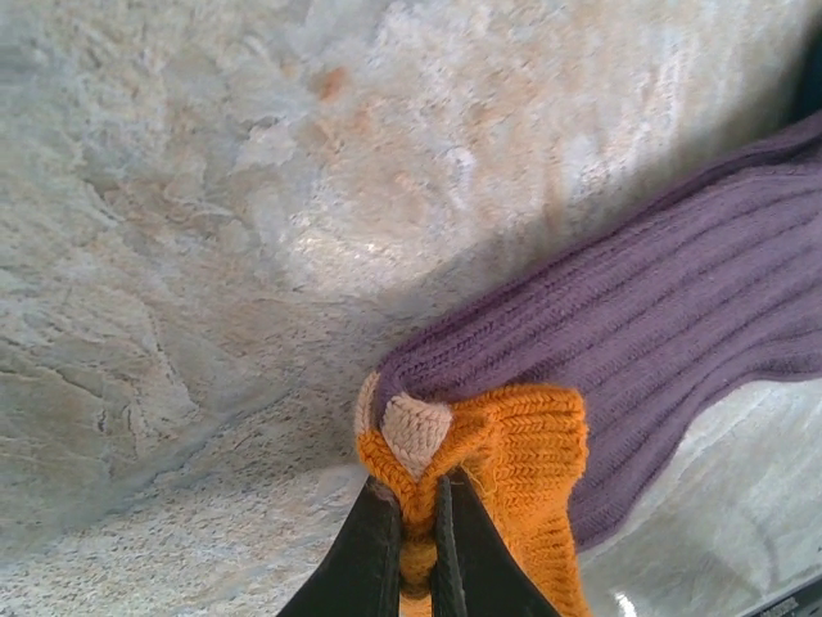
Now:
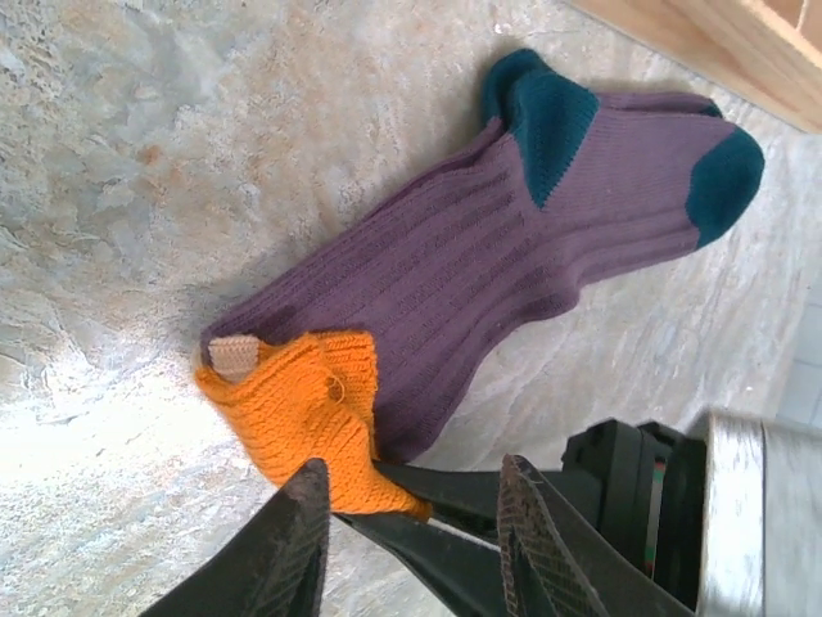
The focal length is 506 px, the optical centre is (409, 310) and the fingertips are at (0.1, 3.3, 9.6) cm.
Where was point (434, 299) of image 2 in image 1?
[673, 345]
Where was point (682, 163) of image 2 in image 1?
out of view
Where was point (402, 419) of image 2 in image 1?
[593, 499]
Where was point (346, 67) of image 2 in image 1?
out of view
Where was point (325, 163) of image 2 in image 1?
[572, 129]
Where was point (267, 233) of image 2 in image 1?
[470, 228]
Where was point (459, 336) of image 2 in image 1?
[682, 393]
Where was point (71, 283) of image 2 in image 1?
[181, 282]
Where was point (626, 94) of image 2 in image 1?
out of view
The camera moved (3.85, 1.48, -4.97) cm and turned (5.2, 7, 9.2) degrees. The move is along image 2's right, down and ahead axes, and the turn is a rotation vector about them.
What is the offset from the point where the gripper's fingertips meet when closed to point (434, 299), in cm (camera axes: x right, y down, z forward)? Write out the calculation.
Match in image 1: (673, 345)
Lens distortion: small
Without the rotation = (673, 345) rotated by (-5.2, -7, -9.2) degrees = (606, 352)
Disparity in x = 606 − 434 = 172 px
Pixels from centre = 606 − 409 = 197 px
Depth = (focal length × move right − pixels from centre × move ahead) / disparity = (506 × 3.85 − 197 × (-4.97)) / 172 = (1948.1 − (-979.09)) / 172 = 2927.19 / 172 = 17.0 cm
Right of the camera = (x − centre x) × depth / focal length = (434 − 409) × 17.0 / 506 = 0.8 cm
Down from the camera = (y − centre y) × depth / focal length = (299 − 310) × 17.0 / 506 = -0.4 cm
From the fingertips = (right, down, depth) − fingertips = (0.8, -0.4, 17.0) − (0.1, 3.3, 9.6) = (0.7, -3.7, 7.4) cm
Between the fingers? no
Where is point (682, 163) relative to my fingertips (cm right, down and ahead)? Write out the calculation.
Match in image 1: out of view, so can't triangulate
Estimated depth ≈ 25.2 cm
Right of the camera ≈ 13.8 cm
Down from the camera ≈ -7.4 cm
From the fingertips = (right, down, depth) − fingertips = (13.8, -7.4, 25.2) − (0.1, 3.3, 9.6) = (13.7, -10.7, 15.6) cm
Between the fingers? no
